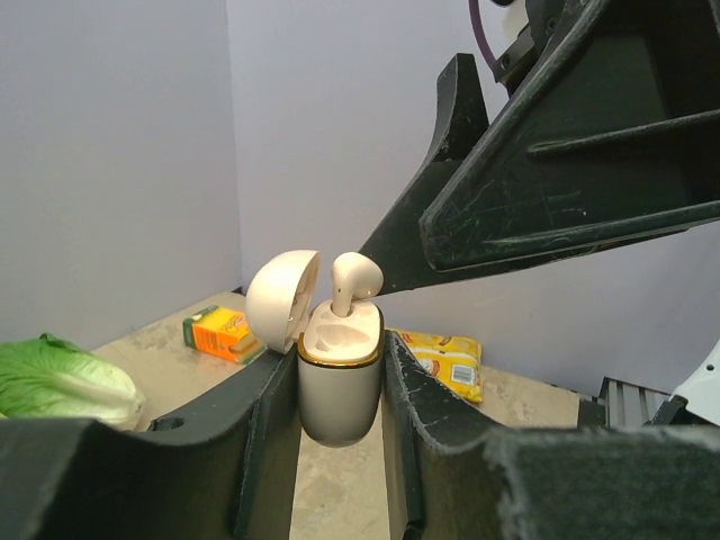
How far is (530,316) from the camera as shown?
703 millimetres

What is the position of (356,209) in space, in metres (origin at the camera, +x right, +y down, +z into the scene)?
(-0.020, -0.115, 0.791)

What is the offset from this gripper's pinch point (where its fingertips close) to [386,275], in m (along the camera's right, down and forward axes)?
(0.015, -0.024, 0.014)

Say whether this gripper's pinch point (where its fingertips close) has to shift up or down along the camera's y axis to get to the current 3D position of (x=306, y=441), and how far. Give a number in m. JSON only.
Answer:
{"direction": "down", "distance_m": 0.179}

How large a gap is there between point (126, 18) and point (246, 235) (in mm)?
432

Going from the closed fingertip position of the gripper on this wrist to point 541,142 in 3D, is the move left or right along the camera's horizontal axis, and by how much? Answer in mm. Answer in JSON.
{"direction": "right", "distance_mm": 49}

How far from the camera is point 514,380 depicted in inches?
26.61

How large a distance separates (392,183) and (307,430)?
660 millimetres

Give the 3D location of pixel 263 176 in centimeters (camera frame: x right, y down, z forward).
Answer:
(-20.5, -19.3, 86.7)

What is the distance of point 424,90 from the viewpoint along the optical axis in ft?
2.201

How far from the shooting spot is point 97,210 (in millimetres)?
655

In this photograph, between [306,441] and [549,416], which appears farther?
[549,416]

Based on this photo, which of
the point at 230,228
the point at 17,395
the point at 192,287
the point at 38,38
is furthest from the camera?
the point at 230,228

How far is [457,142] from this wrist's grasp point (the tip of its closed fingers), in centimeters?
9.7

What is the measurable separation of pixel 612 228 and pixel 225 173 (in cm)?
85.9

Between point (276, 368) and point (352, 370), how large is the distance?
0.74 inches

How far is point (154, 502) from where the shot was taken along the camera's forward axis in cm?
4.3

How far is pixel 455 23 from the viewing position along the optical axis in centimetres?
62.1

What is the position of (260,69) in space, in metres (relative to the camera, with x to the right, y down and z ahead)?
(-0.195, -0.373, 0.795)

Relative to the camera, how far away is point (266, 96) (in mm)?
807

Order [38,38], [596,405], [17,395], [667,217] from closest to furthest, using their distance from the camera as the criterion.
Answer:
[667,217], [17,395], [38,38], [596,405]

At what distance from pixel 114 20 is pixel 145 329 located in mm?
480

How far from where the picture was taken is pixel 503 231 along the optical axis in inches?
3.85

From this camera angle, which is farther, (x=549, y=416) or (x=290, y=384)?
(x=549, y=416)

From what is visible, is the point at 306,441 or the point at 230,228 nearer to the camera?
the point at 306,441

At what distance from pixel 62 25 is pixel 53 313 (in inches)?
15.32

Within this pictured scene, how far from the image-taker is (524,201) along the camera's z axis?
0.100m
